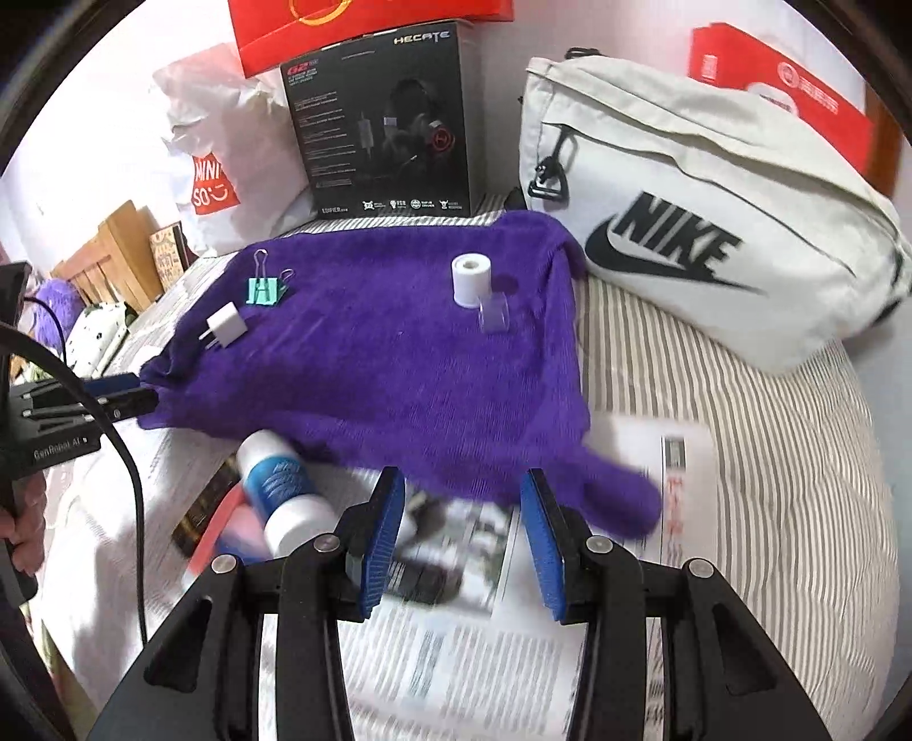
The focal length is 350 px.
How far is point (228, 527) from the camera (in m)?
0.154
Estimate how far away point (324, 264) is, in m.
0.312
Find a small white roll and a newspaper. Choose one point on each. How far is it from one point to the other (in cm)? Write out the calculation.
Small white roll: pixel (470, 268), depth ≈ 25.5 cm
Newspaper: pixel (470, 659), depth ≈ 12.5 cm
Offset across the image ≈ 21.4 cm
Depth offset = 25.5 − 12.5 = 13.0 cm
Distance = √(offset across the image² + depth offset²) = √(21.4² + 13.0²) = 25.0 cm
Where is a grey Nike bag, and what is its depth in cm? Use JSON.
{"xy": [698, 196], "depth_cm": 17.4}
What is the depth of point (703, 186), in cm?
17.0
